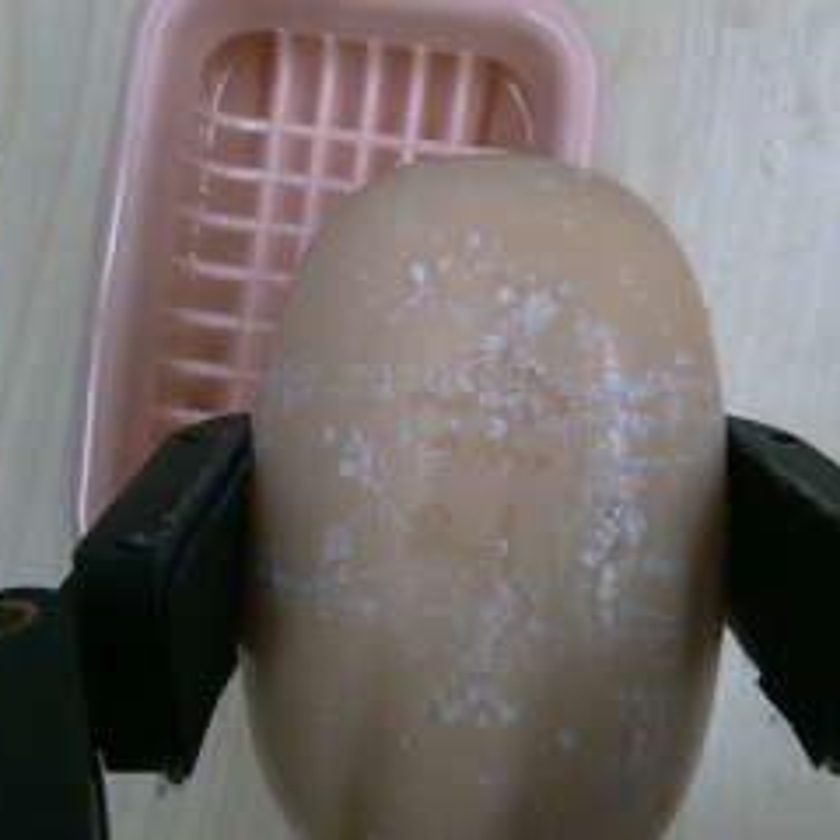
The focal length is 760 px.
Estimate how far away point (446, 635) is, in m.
0.07
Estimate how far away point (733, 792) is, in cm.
16.8
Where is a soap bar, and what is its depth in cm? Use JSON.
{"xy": [484, 603], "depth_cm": 7.4}
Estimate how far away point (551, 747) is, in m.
0.07
